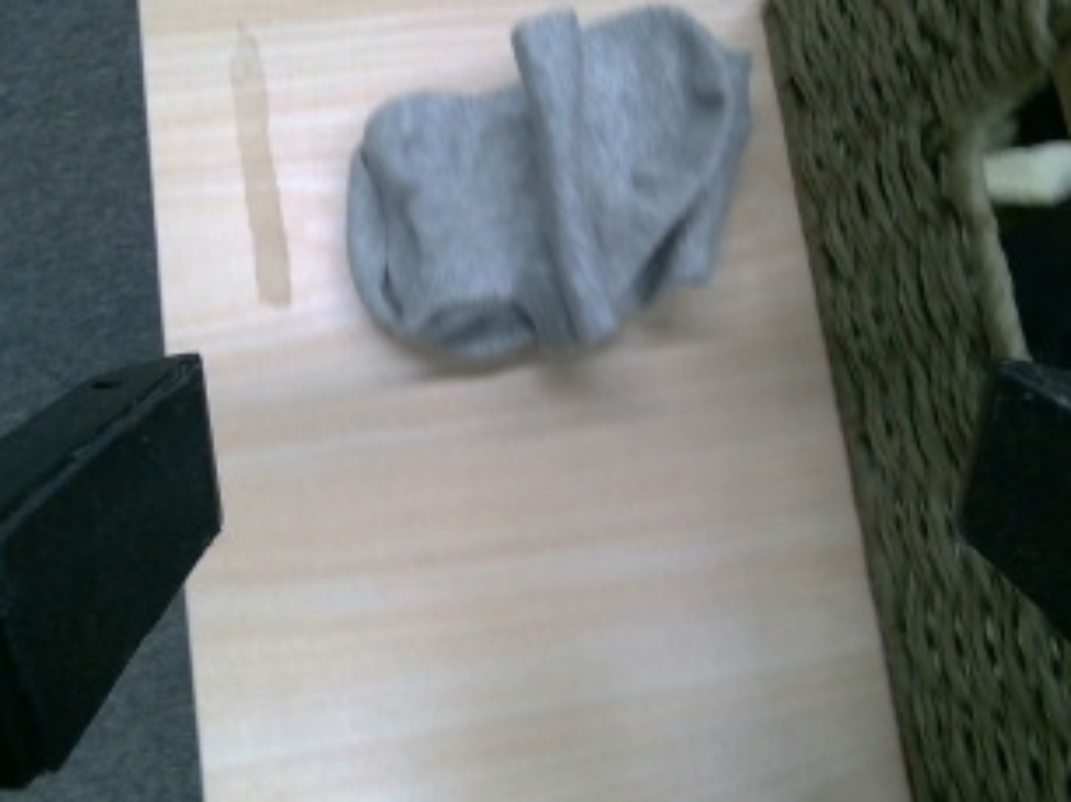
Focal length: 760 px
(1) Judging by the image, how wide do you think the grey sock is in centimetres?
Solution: 10.6
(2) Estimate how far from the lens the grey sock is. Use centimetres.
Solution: 19.6
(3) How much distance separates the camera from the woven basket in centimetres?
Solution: 16.8
